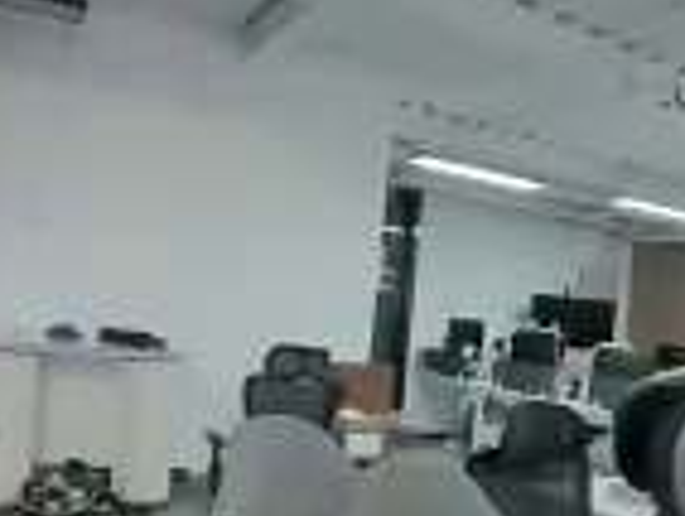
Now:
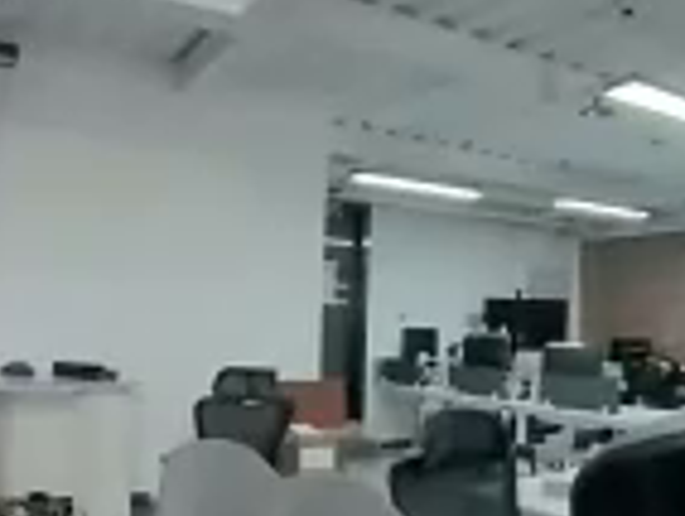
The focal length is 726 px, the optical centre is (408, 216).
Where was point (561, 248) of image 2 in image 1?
[613, 248]
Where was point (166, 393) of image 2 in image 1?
[215, 366]
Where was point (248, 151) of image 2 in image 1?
[311, 125]
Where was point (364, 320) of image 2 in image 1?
[409, 309]
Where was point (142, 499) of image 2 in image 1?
[182, 474]
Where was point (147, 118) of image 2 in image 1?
[211, 83]
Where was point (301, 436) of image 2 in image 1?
[349, 421]
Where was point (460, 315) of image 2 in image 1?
[508, 310]
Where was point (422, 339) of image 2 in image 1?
[468, 331]
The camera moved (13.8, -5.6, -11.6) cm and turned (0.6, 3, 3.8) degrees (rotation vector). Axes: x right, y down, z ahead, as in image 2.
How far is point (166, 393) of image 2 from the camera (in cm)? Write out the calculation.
Match in image 1: (215, 366)
Lens distortion: too large to triangulate
Estimated depth ≈ 383.4 cm
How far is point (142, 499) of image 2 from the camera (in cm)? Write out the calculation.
Match in image 1: (182, 474)
Lens distortion: too large to triangulate
Estimated depth ≈ 366.2 cm
